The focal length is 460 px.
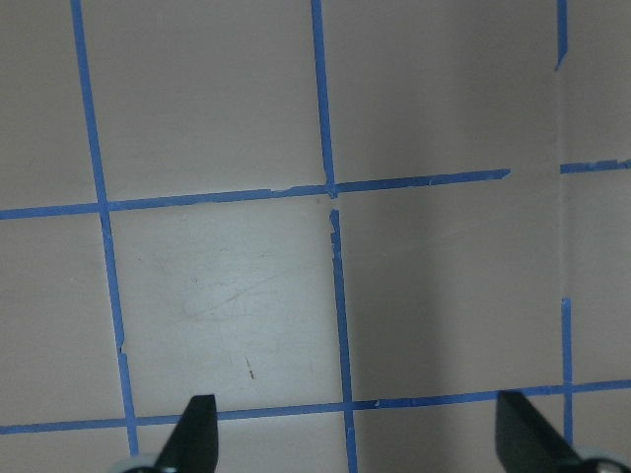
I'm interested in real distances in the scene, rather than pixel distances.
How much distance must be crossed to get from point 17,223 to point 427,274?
0.43 meters

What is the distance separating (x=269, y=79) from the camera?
46.0 cm

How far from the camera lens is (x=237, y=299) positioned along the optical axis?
48.6 cm

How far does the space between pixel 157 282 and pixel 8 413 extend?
0.23 m

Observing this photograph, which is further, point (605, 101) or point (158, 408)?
point (158, 408)

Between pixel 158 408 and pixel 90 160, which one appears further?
pixel 158 408

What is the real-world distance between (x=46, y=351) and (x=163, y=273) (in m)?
0.15

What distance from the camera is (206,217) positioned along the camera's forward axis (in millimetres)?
476

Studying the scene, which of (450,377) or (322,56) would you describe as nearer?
(322,56)

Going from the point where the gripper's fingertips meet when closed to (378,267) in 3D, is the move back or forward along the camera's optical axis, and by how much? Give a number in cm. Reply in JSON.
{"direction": "forward", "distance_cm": 32.2}

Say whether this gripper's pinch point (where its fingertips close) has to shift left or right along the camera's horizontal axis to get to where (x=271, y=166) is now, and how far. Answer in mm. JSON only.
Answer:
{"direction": "left", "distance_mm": 60}

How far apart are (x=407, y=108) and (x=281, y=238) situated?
18.5cm

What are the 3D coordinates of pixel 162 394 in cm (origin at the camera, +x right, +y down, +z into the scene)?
(-17.0, 17.1, 49.9)

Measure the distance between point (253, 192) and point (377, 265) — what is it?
0.491ft

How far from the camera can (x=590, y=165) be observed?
1.535 ft

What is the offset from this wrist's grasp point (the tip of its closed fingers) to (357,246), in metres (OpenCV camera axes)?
(0.029, -0.049, 0.319)

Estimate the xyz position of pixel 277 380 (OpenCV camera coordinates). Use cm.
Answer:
(-4.4, 15.5, 49.7)

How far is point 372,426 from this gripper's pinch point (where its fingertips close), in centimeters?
37.6

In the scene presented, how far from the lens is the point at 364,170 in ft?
1.54

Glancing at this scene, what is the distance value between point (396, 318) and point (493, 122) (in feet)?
0.74

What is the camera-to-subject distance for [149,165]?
0.47 metres

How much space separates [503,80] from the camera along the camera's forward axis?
45.8cm

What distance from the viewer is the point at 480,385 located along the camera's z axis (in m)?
0.50

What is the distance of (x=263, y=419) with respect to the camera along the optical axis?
502 mm

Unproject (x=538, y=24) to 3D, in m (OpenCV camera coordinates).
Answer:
(0.219, -0.213, 0.452)
